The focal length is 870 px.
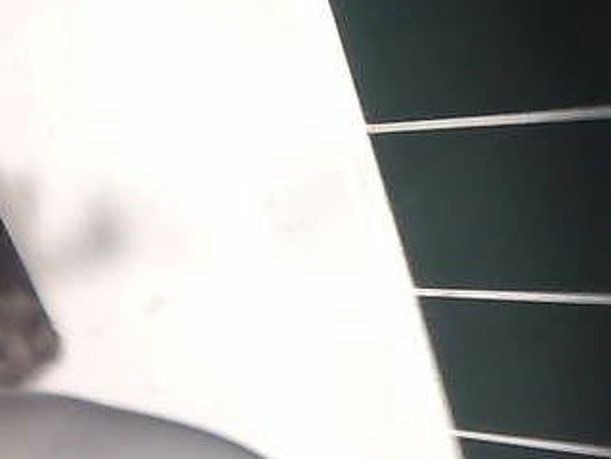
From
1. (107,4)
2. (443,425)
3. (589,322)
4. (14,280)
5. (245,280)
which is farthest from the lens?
(443,425)

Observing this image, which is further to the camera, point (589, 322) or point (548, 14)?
point (589, 322)

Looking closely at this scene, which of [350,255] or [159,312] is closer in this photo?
[159,312]

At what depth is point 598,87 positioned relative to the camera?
28.3cm

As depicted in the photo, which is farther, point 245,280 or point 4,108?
point 245,280

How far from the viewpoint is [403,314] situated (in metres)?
0.373

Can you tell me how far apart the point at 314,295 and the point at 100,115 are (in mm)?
126

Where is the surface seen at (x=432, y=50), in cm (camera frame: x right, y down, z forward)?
(4.6, -6.5, 30.9)

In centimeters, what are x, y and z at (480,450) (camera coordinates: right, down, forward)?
(8.1, 10.2, 40.2)

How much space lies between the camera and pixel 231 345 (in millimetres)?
366

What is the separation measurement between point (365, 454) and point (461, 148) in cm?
16.8

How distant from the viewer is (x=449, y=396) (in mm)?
395

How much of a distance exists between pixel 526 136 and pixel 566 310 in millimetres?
76

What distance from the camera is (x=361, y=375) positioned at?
39.3cm

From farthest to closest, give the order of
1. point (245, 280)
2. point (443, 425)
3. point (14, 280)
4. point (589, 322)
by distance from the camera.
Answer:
point (443, 425) > point (245, 280) > point (589, 322) > point (14, 280)

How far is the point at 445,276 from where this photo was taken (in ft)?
1.182

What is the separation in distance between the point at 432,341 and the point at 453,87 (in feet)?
0.407

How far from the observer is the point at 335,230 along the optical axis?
35.8 cm

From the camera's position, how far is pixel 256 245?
0.376 meters

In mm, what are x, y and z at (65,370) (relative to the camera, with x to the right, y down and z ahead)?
(-77, 45, 298)

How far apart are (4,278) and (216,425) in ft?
0.393

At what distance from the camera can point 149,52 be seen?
12.79 inches

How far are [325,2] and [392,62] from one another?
3.3cm
